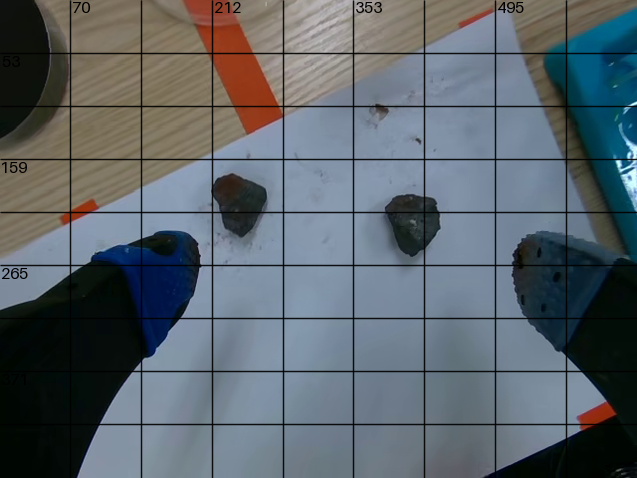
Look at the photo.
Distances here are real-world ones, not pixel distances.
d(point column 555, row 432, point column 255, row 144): 21 centimeters.
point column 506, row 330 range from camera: 20 centimeters.
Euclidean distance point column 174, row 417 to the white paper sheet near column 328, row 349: 9 centimeters.
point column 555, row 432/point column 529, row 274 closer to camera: Point column 529, row 274.
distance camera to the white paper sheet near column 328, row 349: 20 centimeters.
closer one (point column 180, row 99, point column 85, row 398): Point column 85, row 398.
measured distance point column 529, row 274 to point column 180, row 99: 17 centimeters.
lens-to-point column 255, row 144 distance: 19 centimeters.
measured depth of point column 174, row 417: 20 centimeters.
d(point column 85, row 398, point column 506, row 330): 19 centimeters.
